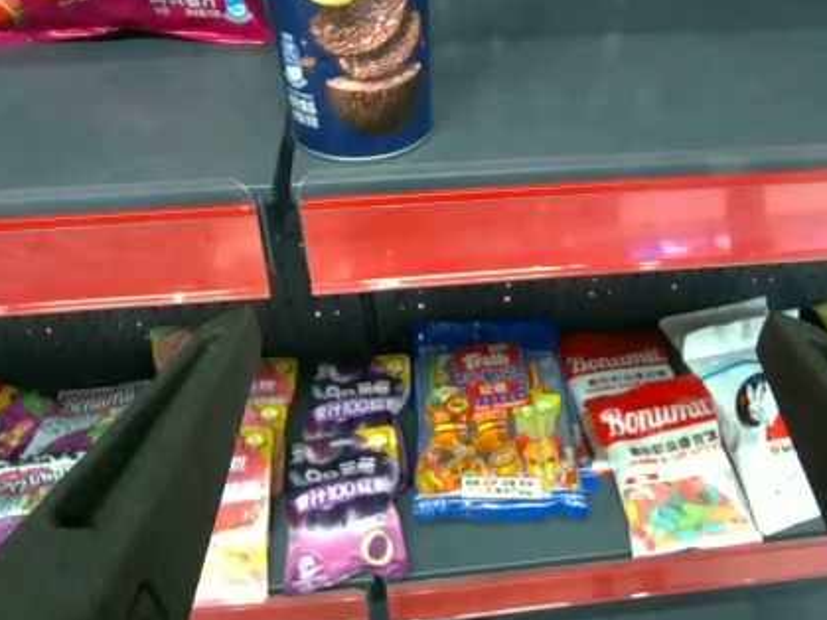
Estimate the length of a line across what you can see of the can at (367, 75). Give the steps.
True size: about 5.9 cm
Opposite edges: (285, 78), (429, 73)
Size in the image = sqrt((429 - 285)^2 + (78 - 73)^2) = 144 px
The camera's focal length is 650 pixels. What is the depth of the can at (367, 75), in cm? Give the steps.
Depth = focal length * true size / size in the image = 650 * 5.9 / 144 = 26.6 cm
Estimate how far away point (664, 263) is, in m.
0.290
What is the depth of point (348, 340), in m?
0.748
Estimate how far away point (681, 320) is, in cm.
73.4
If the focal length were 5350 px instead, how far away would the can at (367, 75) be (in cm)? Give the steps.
Depth = focal length * true size / size in the image = 5350 * 5.9 / 144 = 219.2 cm
